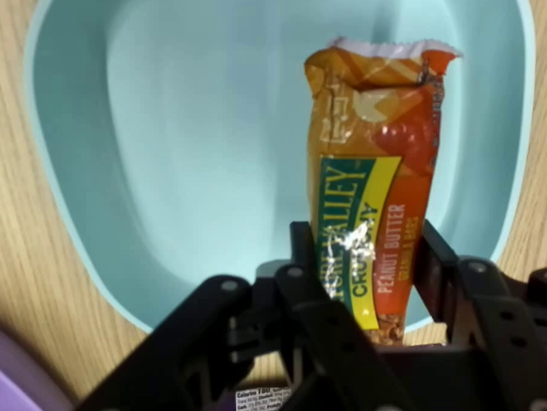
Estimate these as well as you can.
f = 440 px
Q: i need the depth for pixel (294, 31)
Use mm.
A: 178 millimetres
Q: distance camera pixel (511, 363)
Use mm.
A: 80 millimetres
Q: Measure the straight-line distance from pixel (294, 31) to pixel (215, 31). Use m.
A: 0.032 metres
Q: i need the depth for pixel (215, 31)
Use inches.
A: 7.0 inches
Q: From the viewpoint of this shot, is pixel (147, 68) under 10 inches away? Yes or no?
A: Yes
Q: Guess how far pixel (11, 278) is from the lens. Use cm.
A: 23.4 centimetres
